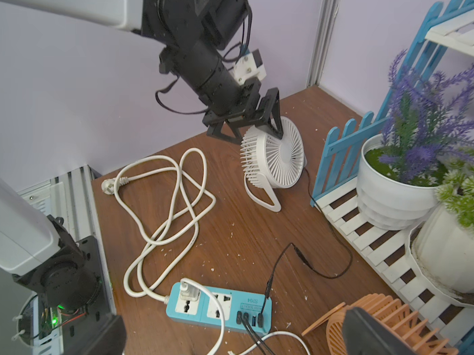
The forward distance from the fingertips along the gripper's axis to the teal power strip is 16.9 cm.
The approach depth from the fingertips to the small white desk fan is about 33.9 cm.
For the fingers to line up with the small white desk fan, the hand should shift 9.3 cm right.
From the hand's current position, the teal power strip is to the left.
